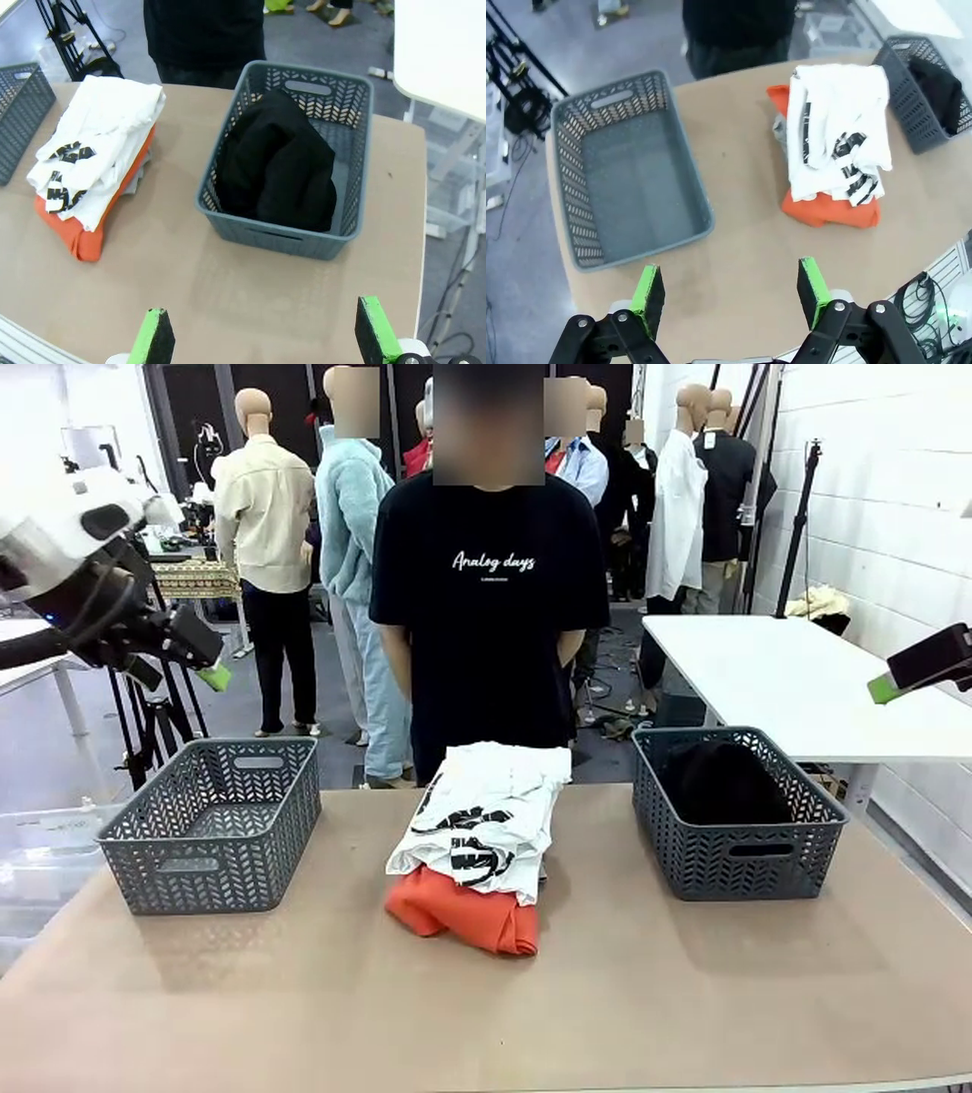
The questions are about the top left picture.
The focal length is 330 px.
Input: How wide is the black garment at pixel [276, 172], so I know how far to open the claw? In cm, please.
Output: ~16.4 cm.
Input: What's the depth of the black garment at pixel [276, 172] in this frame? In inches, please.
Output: ~16.5 in.
